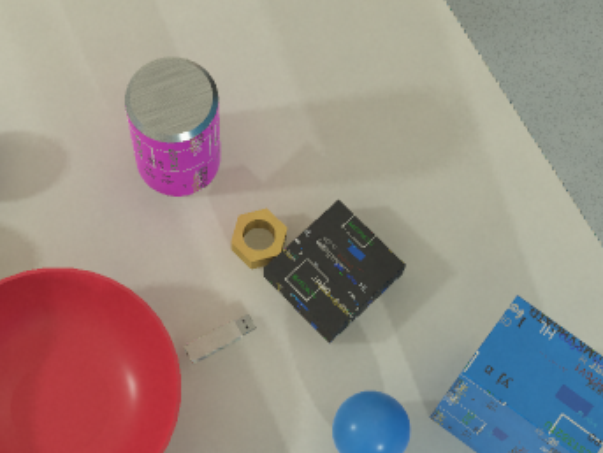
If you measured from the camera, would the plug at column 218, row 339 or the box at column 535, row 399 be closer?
the box
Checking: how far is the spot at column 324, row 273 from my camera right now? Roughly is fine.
about 103 centimeters
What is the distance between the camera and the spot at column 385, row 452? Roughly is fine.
about 97 centimeters
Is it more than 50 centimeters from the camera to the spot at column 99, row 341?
yes
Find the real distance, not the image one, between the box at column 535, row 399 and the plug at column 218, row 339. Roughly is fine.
about 26 centimeters
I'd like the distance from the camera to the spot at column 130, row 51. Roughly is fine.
about 111 centimeters
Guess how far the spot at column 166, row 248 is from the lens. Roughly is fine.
about 106 centimeters
